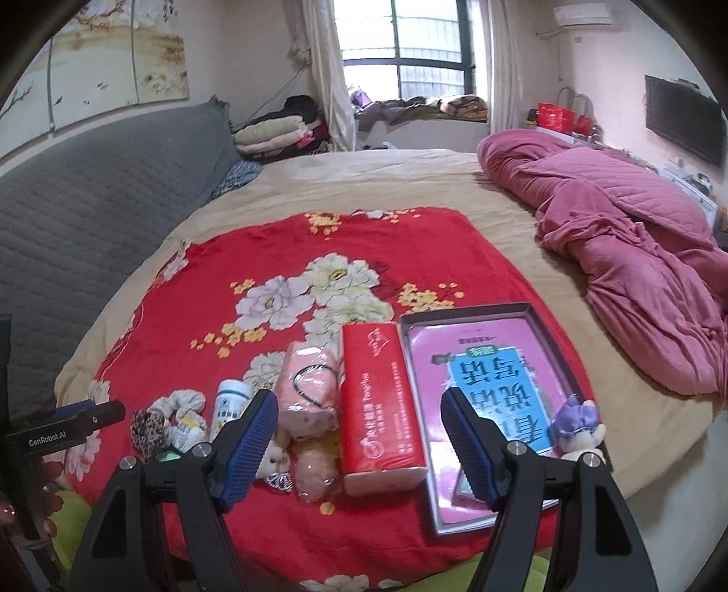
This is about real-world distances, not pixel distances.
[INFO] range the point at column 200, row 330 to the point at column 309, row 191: 0.740 metres
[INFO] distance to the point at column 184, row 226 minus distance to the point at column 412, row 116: -1.347 metres
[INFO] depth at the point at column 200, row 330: 0.460 metres
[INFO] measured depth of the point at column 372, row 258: 0.574 metres
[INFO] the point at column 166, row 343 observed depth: 0.439 metres
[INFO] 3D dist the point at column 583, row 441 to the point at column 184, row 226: 1.259 metres
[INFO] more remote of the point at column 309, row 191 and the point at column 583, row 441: The point at column 309, row 191
